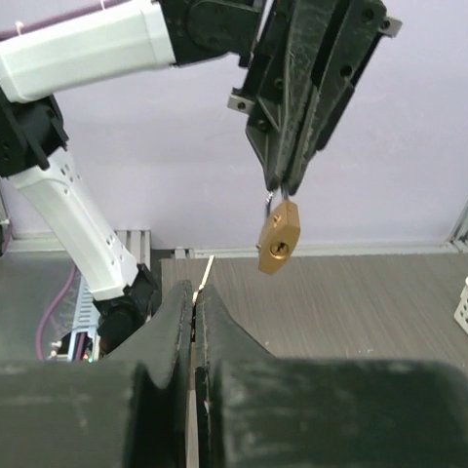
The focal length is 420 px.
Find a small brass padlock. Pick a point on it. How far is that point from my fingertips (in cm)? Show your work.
Where the fingertips would meet: at (192, 290), depth ~ 14.9 cm
Small brass padlock: at (283, 226), depth ~ 19.6 cm
Ahead = object depth - fingertip depth = 19.6 - 14.9 = 4.7 cm
Right of the fingertips ~ 4.1 cm
Down from the fingertips ~ -2.4 cm
Distance = sqrt(ahead**2 + right**2 + down**2) = sqrt(4.7**2 + 4.1**2 + (-2.4)**2) = 6.7 cm
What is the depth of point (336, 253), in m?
0.895
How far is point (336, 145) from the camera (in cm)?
82.7
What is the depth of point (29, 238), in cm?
86.9
